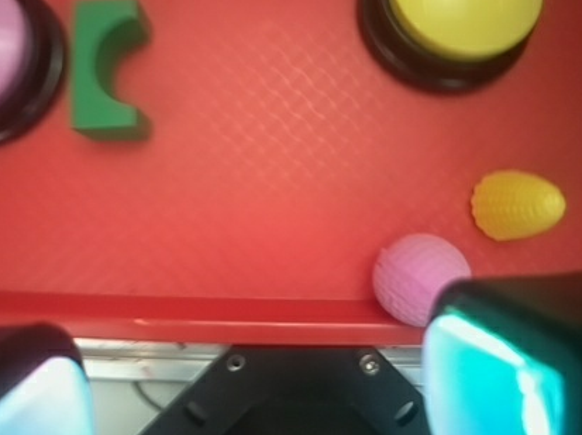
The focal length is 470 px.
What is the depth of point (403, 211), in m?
0.225
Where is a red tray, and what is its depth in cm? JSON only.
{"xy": [238, 225], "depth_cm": 22.5}
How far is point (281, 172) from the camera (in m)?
0.227
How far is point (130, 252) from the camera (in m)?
0.225
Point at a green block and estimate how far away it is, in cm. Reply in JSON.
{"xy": [110, 24], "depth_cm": 20.8}
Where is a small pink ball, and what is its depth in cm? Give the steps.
Location: (417, 265)
Opposite edges: (386, 308), (444, 241)
Apparent size = sqrt((444 - 386)^2 + (308 - 241)^2) = 89 px
Real size ≈ 3.8 cm
Distance from the camera = focal length * real size / apparent size = 470 * 3.8 / 89 = 20.1 cm
